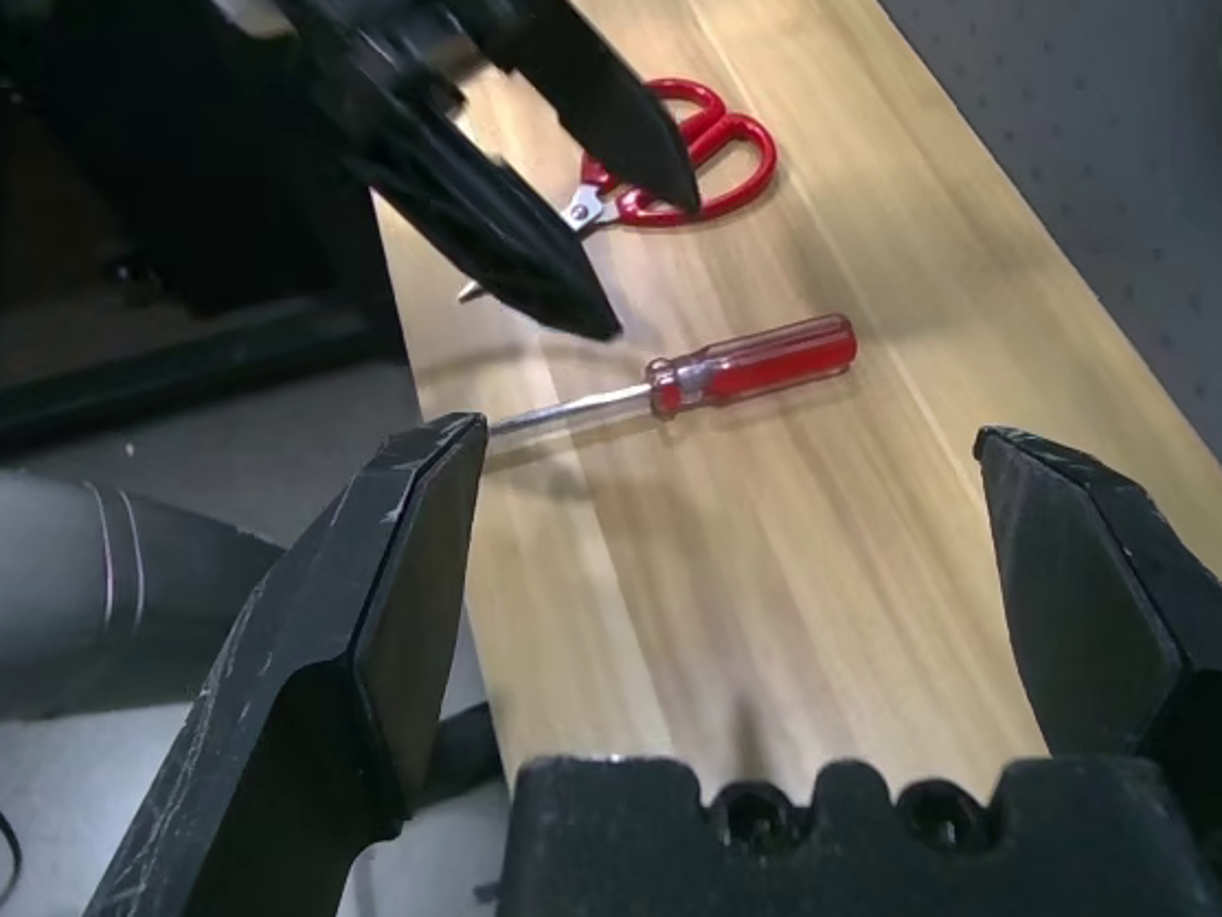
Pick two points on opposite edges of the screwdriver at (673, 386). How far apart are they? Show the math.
Real size ≈ 2.1 cm
Edge pixels: (666, 358), (679, 411)
Apparent size = √((679 - 666)² + (411 - 358)²) = 55 px
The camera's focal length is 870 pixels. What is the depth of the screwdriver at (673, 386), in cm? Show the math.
Distance from the camera = focal length · real size / apparent size = 870 · 2.1 / 55 = 33.2 cm
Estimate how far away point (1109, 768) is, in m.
0.062
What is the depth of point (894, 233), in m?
0.392
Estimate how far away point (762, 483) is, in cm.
32.8
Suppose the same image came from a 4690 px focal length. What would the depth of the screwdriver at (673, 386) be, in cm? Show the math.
Distance from the camera = focal length · real size / apparent size = 4690 · 2.1 / 55 = 179.1 cm
